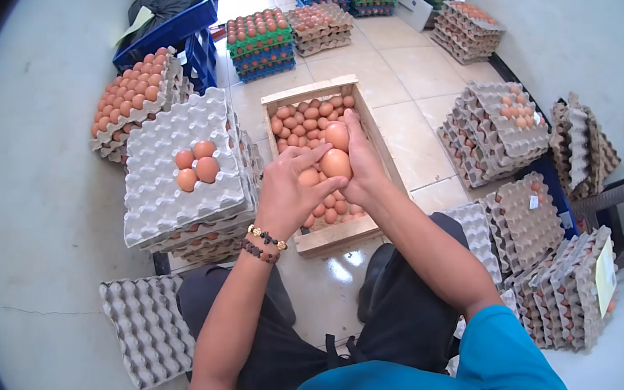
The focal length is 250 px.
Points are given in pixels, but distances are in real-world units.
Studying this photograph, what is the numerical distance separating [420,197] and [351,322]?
1.664 feet

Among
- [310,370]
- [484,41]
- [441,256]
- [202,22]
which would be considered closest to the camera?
[441,256]

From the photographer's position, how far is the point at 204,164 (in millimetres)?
420

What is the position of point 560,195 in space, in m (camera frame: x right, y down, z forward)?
(0.981, -0.010, 0.595)

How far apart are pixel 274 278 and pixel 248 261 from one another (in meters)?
0.505

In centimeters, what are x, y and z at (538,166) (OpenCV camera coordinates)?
(92.1, -13.1, 67.8)

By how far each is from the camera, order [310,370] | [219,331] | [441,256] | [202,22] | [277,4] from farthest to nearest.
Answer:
[277,4] > [202,22] > [310,370] > [441,256] > [219,331]

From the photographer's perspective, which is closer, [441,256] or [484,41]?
[441,256]

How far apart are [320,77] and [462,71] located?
33.76 inches

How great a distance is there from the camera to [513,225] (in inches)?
23.65

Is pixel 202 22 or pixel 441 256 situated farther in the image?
pixel 202 22

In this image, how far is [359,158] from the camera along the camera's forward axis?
31.8cm

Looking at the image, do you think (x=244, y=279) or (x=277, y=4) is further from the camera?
(x=277, y=4)

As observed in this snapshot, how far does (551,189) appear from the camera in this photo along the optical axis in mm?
624

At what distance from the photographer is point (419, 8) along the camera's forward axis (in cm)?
110.8

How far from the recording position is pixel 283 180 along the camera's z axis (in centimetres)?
29.1

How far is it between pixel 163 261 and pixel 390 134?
1062 mm

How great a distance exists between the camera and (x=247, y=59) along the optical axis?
0.974 meters

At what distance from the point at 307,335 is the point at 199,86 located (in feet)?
3.215

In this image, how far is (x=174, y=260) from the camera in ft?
2.771

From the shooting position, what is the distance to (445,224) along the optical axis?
39.6 cm

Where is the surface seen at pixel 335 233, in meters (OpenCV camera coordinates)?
(0.059, 0.099, 0.618)

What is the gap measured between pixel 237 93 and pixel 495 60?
160.0 centimetres
